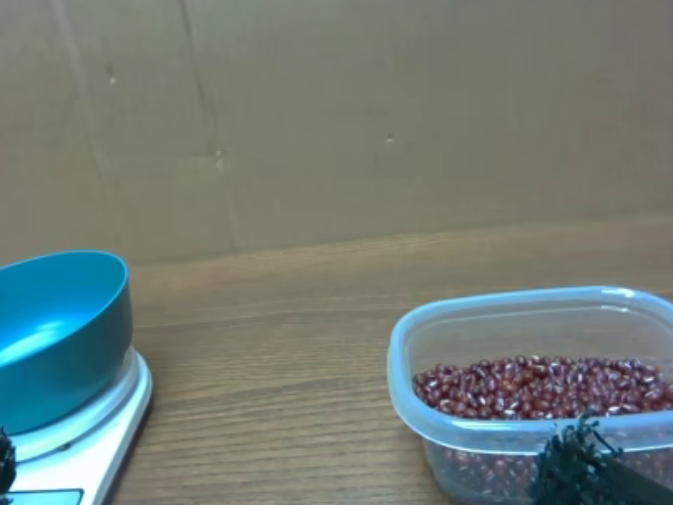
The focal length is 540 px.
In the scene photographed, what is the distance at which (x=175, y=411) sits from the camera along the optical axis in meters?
0.391

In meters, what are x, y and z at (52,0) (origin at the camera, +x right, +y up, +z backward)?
(-0.297, 0.264, -0.537)

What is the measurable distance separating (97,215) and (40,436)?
0.368m

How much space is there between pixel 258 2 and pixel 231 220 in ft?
0.774

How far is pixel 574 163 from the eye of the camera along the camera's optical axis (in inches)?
23.20

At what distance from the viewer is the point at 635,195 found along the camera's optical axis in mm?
601

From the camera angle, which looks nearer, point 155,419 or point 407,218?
point 155,419

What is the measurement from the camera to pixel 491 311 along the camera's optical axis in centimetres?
34.2

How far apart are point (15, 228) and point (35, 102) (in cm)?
16.9

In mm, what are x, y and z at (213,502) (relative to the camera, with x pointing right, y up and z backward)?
(-73, -149, -311)

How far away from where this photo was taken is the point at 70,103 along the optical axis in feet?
1.905

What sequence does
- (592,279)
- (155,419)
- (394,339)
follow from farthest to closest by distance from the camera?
(592,279) > (155,419) > (394,339)

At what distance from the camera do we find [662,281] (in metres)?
0.475

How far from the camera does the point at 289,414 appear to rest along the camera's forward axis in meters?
0.374

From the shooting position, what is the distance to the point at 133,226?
0.638m

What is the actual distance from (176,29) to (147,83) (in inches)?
2.64

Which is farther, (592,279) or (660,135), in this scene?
(660,135)

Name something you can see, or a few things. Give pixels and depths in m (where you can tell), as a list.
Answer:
- clear plastic tub (569, 394)
- white scale (92, 449): 0.330 m
- brown cardboard wall (417, 102): 0.570 m
- blue bowl (9, 339): 0.413 m
